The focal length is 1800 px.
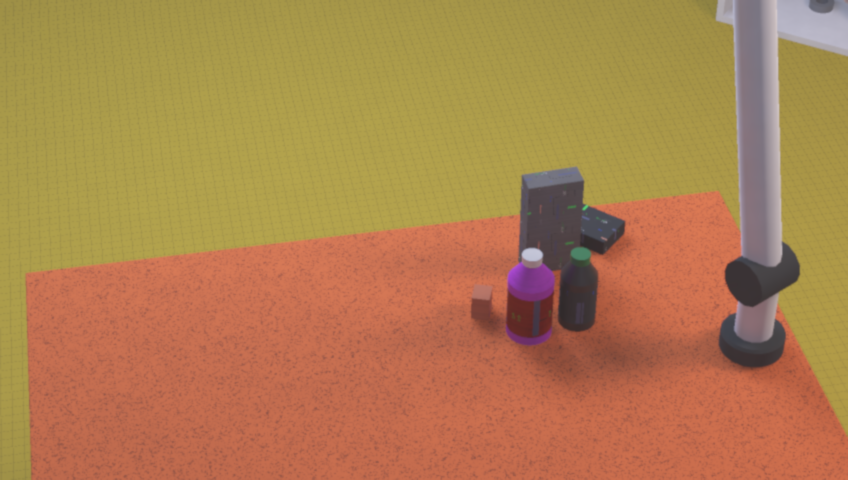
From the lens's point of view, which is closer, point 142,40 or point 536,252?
point 536,252

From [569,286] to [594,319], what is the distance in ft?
0.290

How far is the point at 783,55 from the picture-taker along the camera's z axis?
14.790 ft

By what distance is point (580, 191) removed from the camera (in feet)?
9.049

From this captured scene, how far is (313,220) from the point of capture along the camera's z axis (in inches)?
157.09

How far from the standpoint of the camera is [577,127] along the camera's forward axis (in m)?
4.266

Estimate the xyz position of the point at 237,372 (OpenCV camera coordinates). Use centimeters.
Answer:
(-27.6, 19.6, 266.6)

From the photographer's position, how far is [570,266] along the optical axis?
2.683 meters

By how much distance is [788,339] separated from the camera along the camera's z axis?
107.16 inches

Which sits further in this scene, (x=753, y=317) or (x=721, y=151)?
(x=721, y=151)

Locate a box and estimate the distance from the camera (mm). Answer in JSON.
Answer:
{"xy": [600, 230], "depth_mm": 2883}

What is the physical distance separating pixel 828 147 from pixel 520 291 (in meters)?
1.771

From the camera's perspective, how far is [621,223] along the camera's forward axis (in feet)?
9.506

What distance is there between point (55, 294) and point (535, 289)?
753 millimetres

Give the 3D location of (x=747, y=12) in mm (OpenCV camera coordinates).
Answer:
(428, -301, 2384)

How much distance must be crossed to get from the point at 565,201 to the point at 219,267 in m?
0.558

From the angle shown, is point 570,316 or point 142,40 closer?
point 570,316

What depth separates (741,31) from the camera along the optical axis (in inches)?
94.65
